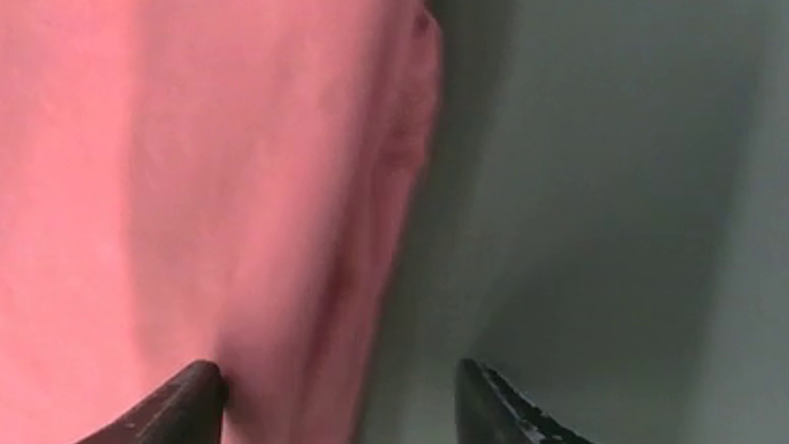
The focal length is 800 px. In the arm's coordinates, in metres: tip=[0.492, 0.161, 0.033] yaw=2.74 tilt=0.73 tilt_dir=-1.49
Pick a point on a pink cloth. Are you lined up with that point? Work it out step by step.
Pink cloth: pixel (72, 49)
Where the gripper would land if lowered straight down: (339, 376)
Offset right in the image ≈ -0.051 m
Offset up in the image ≈ 0.059 m
Image right, in the arm's axes = (cos(yaw), sin(yaw)) = (cos(2.74), sin(2.74)) = (-0.920, 0.391)
Image up, in the arm's axes = (-sin(yaw), cos(yaw)) = (-0.391, -0.920)
Move = offset right · image right + offset up · image up = -0.051 · (-0.920, 0.391) + 0.059 · (-0.391, -0.920) = (0.024, -0.074) m
Target = tip + move = (0.492, 0.161) + (0.024, -0.074) = (0.516, 0.087) m
Distance to move = √(0.024² + (-0.074)²) = 0.078 m
Lined up (within 0.02 m)? 0.078 ≥ 0.02, so no
